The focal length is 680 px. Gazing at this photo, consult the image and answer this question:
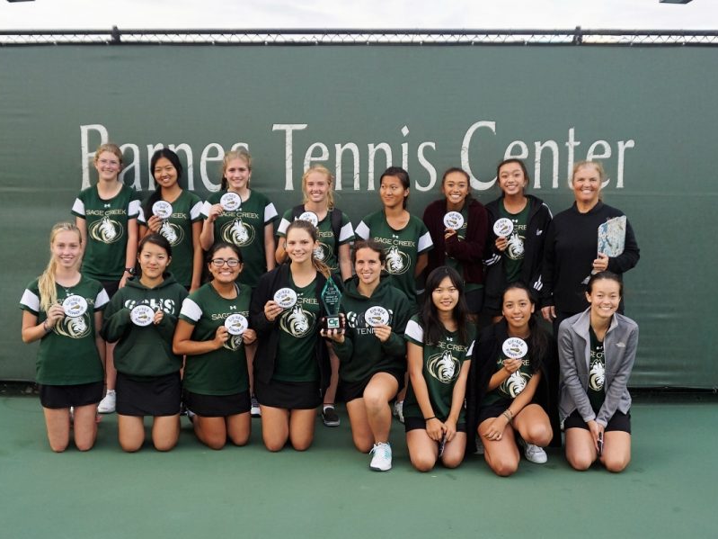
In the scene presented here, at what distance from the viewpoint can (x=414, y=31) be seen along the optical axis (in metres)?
4.86

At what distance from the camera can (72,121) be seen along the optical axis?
495 centimetres

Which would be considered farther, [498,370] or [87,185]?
[87,185]

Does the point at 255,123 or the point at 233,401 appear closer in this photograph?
the point at 233,401

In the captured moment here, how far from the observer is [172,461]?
365cm

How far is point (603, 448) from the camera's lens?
3621mm

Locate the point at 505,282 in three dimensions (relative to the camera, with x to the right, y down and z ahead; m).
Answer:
(0.96, 0.09, 4.51)

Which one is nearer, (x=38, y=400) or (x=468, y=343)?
(x=468, y=343)

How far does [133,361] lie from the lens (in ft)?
12.7

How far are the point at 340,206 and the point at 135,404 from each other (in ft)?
6.62

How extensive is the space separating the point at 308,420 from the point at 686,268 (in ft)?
9.65

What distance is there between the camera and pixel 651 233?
4910 millimetres

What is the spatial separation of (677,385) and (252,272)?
314cm

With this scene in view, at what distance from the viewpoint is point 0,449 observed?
381 cm

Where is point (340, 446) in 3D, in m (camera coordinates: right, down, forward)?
(-0.11, 1.02, 3.94)

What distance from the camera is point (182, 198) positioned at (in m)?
4.67

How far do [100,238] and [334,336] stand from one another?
76.1 inches

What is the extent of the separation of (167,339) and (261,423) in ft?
2.45

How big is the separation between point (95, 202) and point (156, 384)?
1.50 meters

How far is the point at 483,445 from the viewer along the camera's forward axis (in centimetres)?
376

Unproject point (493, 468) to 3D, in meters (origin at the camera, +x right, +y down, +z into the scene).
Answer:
(0.69, 1.01, 3.49)
